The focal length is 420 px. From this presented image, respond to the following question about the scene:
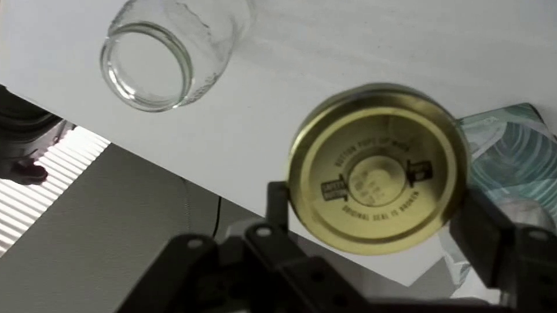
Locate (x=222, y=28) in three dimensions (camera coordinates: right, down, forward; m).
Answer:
(-0.042, -0.098, 0.325)

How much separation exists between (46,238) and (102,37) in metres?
0.545

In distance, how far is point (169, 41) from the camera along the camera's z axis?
0.273m

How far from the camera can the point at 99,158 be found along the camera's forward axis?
3.359ft

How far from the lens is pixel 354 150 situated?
0.478 ft

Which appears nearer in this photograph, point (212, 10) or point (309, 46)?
point (212, 10)

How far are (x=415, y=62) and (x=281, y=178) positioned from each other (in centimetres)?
21.1

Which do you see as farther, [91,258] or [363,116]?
[91,258]

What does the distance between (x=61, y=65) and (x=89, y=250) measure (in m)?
0.494

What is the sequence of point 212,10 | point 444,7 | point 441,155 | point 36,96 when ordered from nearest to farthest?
point 441,155
point 212,10
point 444,7
point 36,96

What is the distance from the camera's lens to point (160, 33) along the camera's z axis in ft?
0.894

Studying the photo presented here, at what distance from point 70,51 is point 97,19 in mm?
55

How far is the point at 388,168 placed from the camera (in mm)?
147

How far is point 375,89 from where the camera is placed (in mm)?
142

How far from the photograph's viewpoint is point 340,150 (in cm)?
14.6

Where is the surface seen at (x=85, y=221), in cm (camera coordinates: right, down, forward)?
(-40.1, 13.6, 90.9)

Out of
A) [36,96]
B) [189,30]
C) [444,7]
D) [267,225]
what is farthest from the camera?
[36,96]

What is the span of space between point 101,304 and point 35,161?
37.9 cm

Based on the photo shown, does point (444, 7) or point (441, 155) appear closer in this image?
point (441, 155)

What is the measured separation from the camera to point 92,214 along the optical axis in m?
0.926

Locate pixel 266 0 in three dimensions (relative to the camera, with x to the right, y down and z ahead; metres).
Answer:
(-0.011, -0.152, 0.414)

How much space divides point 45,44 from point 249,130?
243mm

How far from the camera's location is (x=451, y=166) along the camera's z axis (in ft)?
0.481
